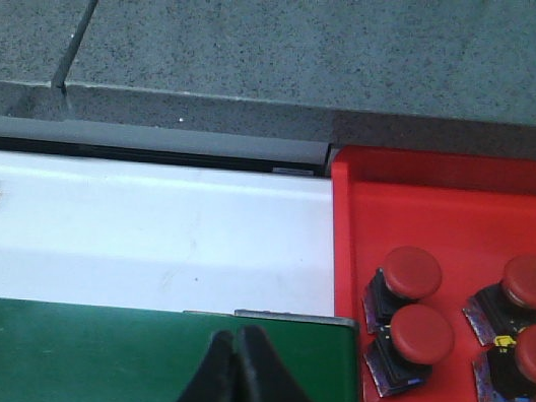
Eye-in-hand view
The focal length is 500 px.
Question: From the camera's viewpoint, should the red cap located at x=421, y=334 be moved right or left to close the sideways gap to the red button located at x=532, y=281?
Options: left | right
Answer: right

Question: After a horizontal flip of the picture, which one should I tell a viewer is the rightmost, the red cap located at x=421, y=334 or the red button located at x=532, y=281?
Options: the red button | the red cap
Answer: the red cap

